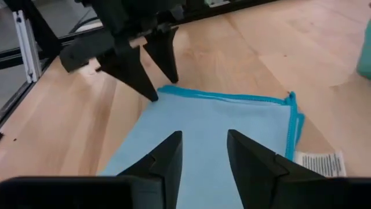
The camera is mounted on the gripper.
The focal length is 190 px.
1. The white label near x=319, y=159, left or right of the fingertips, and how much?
Just about 10.8 cm right.
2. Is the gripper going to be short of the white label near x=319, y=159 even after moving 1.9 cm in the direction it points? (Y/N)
Y
